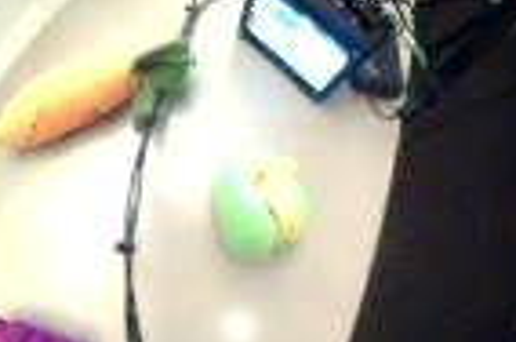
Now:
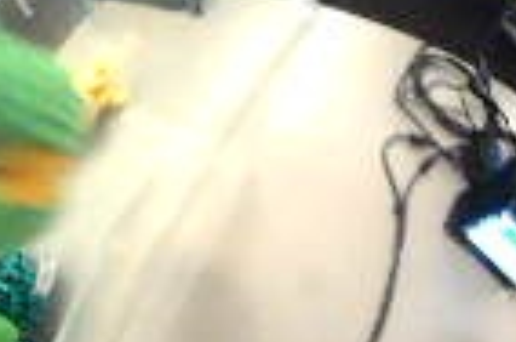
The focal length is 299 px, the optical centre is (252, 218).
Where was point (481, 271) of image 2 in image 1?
[274, 72]
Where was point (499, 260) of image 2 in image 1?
[283, 52]
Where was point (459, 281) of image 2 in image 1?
[242, 74]
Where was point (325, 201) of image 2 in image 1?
[130, 7]
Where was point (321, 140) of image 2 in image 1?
out of view
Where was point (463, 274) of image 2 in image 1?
[249, 69]
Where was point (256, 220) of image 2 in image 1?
[75, 20]
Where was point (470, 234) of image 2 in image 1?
[250, 27]
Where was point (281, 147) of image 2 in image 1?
out of view
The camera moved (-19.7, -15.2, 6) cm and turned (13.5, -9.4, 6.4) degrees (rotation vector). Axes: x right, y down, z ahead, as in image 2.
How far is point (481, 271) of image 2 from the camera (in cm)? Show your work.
Match in image 1: (274, 72)
Lens distortion: too large to triangulate
Depth by eye ≈ 27.1 cm
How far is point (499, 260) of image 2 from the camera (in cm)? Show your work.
Match in image 1: (283, 52)
Lens distortion: too large to triangulate
Depth by eye ≈ 24.1 cm
